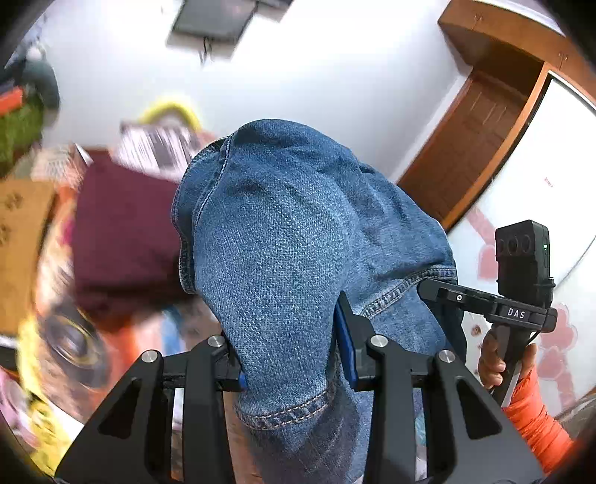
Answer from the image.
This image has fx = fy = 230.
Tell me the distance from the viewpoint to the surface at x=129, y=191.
About 27.5 centimeters.
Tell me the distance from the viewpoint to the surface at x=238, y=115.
About 125.3 centimeters.
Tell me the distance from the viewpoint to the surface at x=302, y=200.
About 9.9 centimeters.
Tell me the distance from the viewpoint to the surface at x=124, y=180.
About 27.9 centimeters.
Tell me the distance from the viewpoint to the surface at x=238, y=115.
About 125.3 centimeters.
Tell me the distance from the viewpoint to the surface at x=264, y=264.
About 8.9 centimeters.
